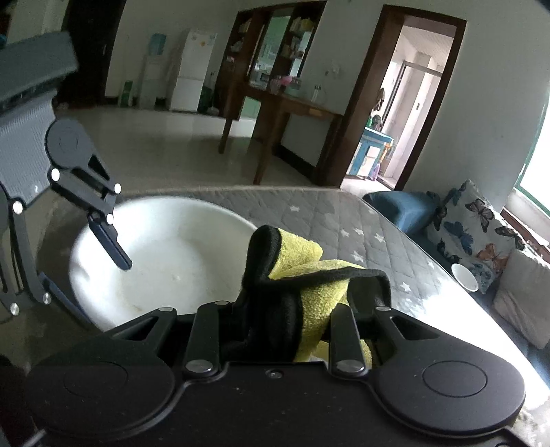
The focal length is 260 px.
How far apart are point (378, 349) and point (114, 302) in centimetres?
21.9

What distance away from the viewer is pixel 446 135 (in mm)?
1435

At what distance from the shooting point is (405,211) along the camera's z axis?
3.717 ft

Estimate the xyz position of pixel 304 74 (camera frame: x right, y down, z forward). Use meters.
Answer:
(0.306, -1.624, 2.354)

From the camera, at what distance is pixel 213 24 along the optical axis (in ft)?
10.48

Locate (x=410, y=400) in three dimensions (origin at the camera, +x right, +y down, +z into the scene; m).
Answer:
(0.029, 0.037, 0.041)

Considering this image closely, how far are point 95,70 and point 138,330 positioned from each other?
4.86 meters

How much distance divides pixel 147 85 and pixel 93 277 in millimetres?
4299

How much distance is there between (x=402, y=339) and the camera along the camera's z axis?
65mm

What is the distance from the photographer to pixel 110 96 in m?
3.19

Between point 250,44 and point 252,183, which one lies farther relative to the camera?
point 250,44

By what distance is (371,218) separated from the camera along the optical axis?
55.8cm

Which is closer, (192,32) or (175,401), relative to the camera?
(175,401)

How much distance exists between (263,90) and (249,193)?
185.7 centimetres

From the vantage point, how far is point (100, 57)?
9.127ft

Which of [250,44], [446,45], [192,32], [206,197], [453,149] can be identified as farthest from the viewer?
[250,44]

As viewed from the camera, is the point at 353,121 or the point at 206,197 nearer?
the point at 206,197

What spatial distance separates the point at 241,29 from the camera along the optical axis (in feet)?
10.81

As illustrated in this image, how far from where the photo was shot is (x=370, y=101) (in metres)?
2.04

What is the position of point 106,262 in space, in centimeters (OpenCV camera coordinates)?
(-17.1, 3.3, 22.1)

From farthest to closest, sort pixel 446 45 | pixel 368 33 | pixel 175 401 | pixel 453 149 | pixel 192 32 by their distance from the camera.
1. pixel 192 32
2. pixel 446 45
3. pixel 368 33
4. pixel 453 149
5. pixel 175 401

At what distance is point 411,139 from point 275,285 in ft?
13.59

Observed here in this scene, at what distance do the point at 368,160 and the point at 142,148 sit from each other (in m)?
2.60
